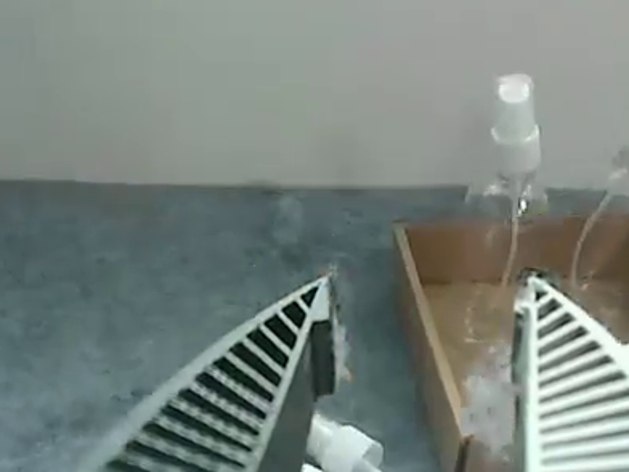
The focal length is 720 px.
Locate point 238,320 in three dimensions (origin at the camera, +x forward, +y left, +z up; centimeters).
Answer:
(40.2, 4.1, -4.6)

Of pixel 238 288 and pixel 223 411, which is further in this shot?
pixel 238 288

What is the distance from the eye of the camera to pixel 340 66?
46.8cm

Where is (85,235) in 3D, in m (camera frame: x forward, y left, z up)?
(0.463, 0.142, 0.001)

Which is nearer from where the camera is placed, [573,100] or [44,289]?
[44,289]

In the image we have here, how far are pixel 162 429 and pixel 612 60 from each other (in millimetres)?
451

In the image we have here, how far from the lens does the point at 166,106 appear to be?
483 mm

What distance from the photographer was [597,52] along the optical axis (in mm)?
463

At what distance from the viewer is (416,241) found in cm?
40.7

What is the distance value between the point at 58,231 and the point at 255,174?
0.439 feet

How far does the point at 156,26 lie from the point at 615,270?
31.5cm

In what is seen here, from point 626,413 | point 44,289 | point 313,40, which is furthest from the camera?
point 313,40

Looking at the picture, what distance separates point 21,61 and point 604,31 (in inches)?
14.67

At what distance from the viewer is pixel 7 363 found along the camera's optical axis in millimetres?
373

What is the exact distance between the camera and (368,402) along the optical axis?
354 mm

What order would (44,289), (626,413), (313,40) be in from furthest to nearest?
1. (313,40)
2. (44,289)
3. (626,413)

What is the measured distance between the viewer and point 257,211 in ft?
1.604

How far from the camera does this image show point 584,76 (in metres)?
0.473

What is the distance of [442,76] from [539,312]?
0.380m

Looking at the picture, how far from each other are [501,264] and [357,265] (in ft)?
0.284

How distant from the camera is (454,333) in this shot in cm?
38.9

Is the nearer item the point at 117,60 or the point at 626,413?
the point at 626,413

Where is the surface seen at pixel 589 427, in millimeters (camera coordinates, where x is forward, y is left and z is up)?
(91, -34, -24)
